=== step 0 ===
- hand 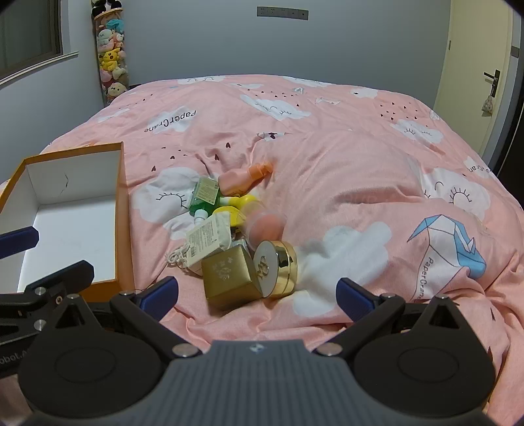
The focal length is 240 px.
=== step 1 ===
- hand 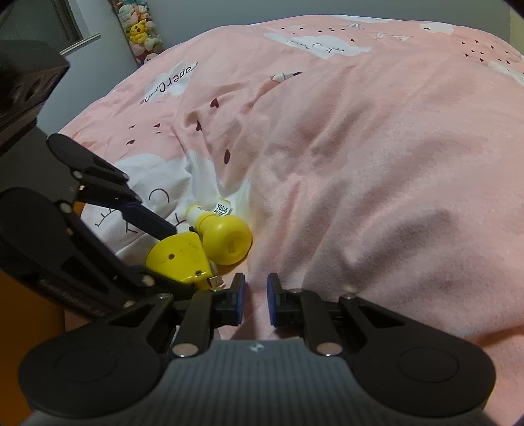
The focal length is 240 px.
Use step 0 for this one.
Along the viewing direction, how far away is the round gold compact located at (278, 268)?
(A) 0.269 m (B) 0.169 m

A

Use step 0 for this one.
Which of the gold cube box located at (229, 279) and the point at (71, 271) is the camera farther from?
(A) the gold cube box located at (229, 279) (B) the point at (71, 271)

A

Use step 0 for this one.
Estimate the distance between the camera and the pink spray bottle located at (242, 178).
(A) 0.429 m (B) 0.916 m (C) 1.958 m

A

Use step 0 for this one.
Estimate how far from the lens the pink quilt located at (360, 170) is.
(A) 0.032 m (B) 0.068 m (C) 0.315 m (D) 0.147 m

C

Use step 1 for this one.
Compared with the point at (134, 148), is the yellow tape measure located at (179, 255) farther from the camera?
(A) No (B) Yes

A

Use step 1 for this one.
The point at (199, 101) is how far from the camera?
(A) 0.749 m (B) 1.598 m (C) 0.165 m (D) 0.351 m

D

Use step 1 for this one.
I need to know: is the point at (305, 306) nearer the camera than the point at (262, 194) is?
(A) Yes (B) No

A

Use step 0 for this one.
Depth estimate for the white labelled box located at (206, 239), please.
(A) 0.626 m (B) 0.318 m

B

